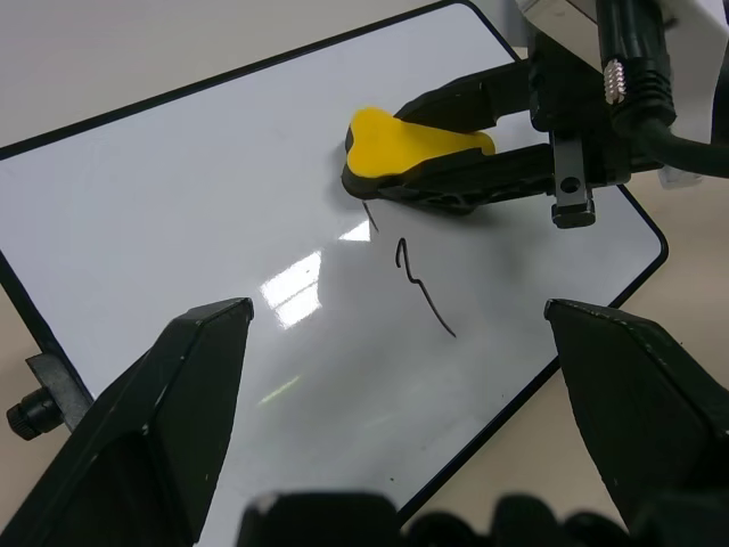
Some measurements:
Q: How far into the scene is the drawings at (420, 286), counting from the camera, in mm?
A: 202
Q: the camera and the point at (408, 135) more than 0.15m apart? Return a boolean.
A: True
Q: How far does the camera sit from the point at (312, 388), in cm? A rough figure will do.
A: 18
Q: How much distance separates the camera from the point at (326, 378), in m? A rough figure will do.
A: 0.18
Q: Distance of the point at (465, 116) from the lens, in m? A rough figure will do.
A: 0.19
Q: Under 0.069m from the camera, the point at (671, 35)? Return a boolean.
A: False
